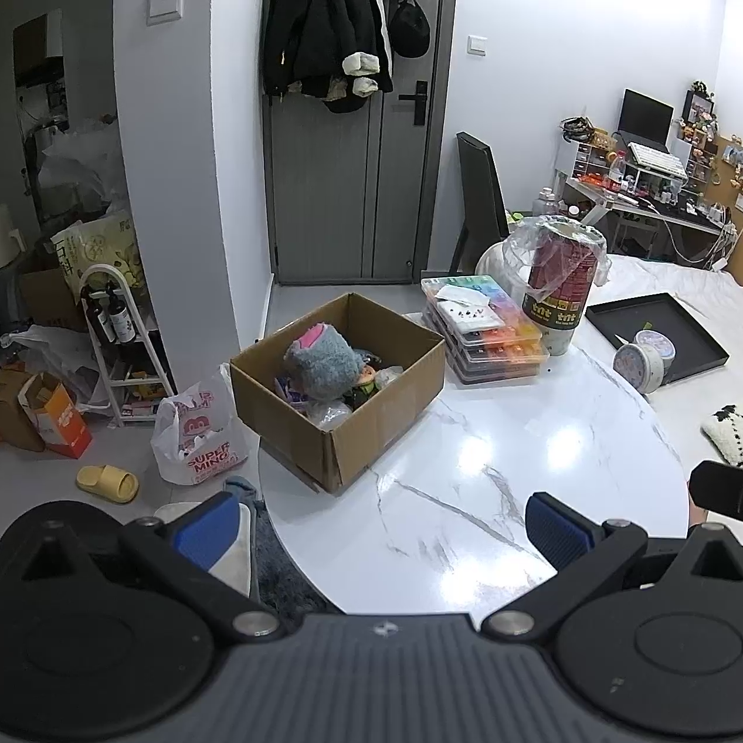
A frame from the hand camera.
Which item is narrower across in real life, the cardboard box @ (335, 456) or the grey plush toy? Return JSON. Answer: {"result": "grey plush toy"}
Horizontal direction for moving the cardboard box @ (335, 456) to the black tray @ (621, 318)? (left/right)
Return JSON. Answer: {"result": "right"}
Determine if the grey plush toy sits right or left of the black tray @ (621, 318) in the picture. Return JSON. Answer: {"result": "left"}
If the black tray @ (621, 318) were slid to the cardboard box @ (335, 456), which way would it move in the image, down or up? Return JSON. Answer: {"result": "down"}
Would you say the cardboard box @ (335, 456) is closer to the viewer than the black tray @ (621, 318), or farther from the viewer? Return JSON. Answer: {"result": "closer"}
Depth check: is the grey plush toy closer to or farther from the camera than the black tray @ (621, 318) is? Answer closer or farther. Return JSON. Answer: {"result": "closer"}
